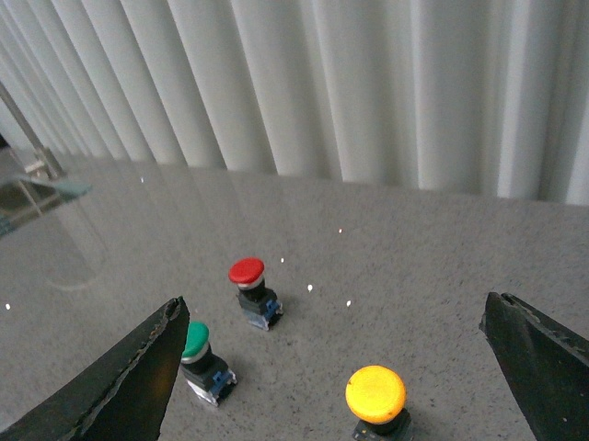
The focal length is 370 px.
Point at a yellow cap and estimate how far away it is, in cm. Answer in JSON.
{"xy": [375, 390], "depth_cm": 23.5}
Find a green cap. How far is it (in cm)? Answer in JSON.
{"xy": [197, 337], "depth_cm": 30.8}
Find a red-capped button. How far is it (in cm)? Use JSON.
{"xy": [244, 273], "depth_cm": 36.7}
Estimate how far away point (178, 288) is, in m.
0.50
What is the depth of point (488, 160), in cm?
53.8
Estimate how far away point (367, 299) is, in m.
0.40
